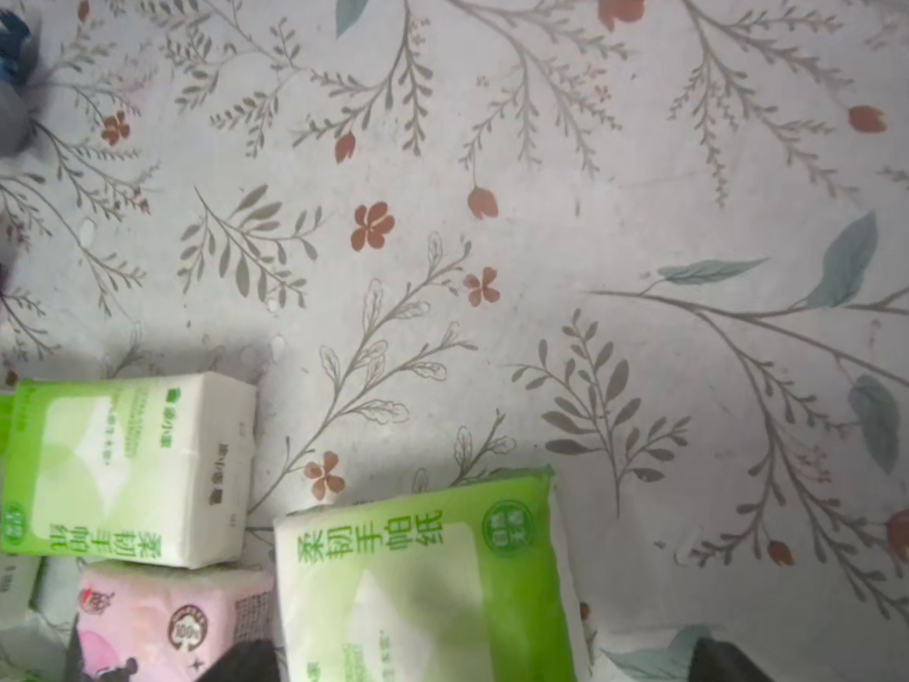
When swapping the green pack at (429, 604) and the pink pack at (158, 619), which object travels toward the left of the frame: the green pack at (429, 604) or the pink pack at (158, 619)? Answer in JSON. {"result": "the green pack"}
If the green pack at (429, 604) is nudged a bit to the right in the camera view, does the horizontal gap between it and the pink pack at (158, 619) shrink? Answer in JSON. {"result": "no"}
